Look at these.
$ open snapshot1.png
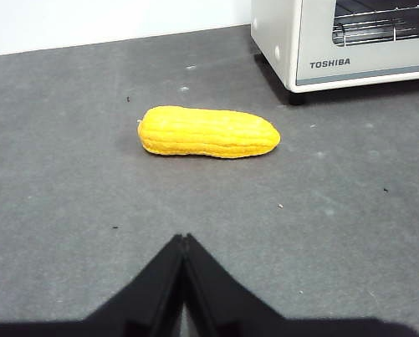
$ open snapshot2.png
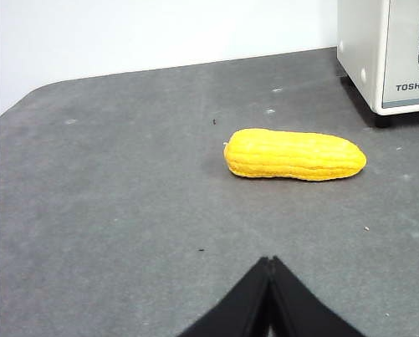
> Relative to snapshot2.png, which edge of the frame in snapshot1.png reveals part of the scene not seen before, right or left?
right
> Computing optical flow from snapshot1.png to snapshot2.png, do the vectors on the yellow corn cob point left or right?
right
